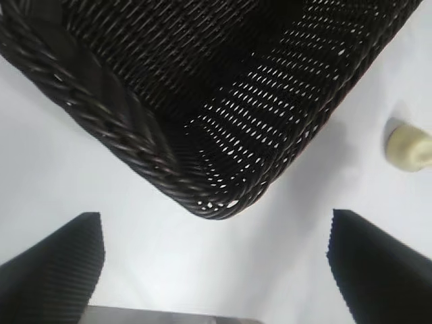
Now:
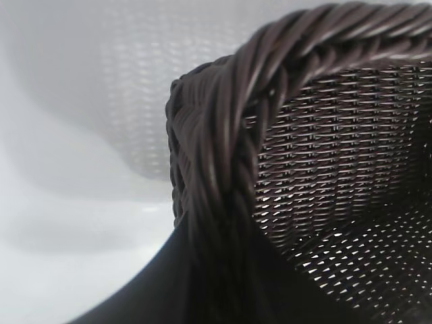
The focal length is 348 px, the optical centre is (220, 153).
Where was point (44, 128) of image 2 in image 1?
out of view
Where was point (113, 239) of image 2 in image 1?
[29, 131]
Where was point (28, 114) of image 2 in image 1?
out of view
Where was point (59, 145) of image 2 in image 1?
out of view
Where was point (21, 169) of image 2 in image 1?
out of view
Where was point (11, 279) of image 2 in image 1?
out of view
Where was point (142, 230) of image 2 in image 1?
[62, 129]
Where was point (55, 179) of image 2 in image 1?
out of view
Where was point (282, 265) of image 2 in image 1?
on the gripper
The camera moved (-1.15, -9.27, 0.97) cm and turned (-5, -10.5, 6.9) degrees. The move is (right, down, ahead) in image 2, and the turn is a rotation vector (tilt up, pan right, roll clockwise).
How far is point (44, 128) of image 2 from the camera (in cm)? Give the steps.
Same point in image 1: out of view, so can't triangulate
Estimated depth ≈ 23.9 cm
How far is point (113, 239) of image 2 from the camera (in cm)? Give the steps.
Same point in image 1: (29, 131)
Lens distortion: small
Without the rotation = (29, 131) rotated by (5, 10.5, -6.9) degrees = (101, 121)
Parallax in y = 121 − 239 = -118 px
Pixels from centre = 121 − 153 = -32 px
Depth = (focal length × move down − pixels from centre × move ahead) ÷ parallax = (348 × (-9.27) − (-32) × 0.97) ÷ (-118) = (-3225.96 − (-31.04)) ÷ (-118) = -3194.92 ÷ (-118) = 27.1 cm
